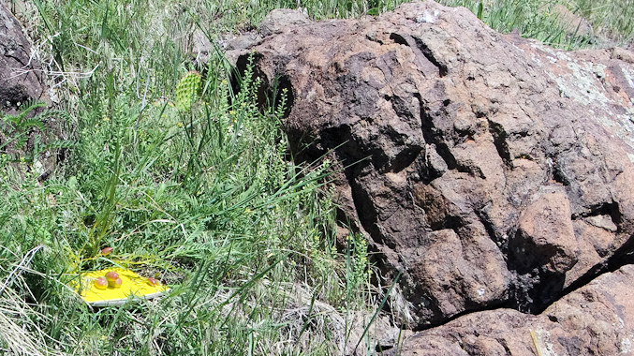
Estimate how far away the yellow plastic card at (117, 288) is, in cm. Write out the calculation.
Opposite edges: (82, 299), (160, 283)
Actual size ~ 27.4 cm
Apparent size = sqrt((160 - 82)**2 + (299 - 283)**2) = 80 px
Focal length ~ 940 px
Distance = focal length * actual size / apparent size = 940 * 27.4 / 80 = 321.9 cm
